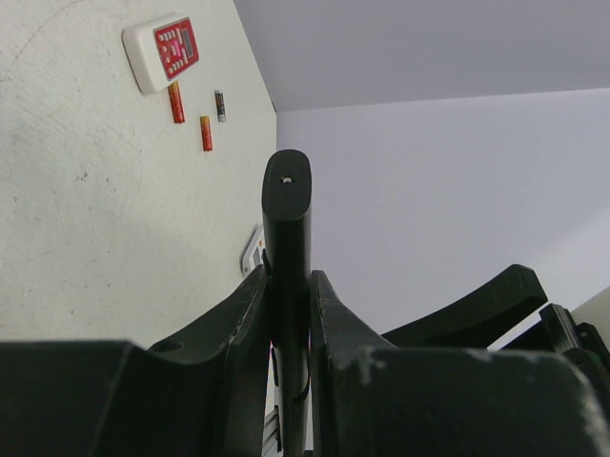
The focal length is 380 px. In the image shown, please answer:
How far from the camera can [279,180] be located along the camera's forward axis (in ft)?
0.340

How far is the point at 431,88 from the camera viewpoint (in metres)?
0.908

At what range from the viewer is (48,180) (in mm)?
227

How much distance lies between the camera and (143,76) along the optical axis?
32.4 centimetres

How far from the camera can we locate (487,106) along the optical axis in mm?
928

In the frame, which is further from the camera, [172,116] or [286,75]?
[286,75]

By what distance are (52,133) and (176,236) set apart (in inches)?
6.88

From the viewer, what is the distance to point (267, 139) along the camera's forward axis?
2.790 feet

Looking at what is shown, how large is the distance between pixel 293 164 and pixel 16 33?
21.1cm

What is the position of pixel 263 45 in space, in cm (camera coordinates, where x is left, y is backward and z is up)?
(8.3, -78.2, 39.4)

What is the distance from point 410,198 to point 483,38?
14.28 inches

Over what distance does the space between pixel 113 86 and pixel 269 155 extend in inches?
22.78

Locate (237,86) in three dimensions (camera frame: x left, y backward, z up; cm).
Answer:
(11.1, -63.4, 24.9)

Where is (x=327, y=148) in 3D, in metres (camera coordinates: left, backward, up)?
(-0.063, -0.971, 0.219)

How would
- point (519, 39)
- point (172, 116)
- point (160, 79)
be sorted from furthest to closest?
point (519, 39) > point (172, 116) > point (160, 79)

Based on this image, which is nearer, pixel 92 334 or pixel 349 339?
pixel 349 339

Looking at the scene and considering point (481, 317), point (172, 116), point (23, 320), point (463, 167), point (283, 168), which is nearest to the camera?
point (283, 168)

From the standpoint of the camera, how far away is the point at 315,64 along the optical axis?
0.838m

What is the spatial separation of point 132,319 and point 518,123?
0.955m

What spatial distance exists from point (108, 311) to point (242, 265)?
13.37 inches

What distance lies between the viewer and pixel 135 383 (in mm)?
38

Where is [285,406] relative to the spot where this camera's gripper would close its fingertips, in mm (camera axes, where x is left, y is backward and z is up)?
(3, -10, -57)

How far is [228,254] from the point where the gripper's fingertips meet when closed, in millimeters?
416

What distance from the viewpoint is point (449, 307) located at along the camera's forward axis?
0.657 feet

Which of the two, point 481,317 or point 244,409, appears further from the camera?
point 481,317

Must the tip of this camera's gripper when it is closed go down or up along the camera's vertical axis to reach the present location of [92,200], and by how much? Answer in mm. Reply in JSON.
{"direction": "up", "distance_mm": 40}

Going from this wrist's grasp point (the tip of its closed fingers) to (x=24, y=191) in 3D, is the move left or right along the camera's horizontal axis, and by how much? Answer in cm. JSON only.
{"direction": "left", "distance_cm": 15.3}
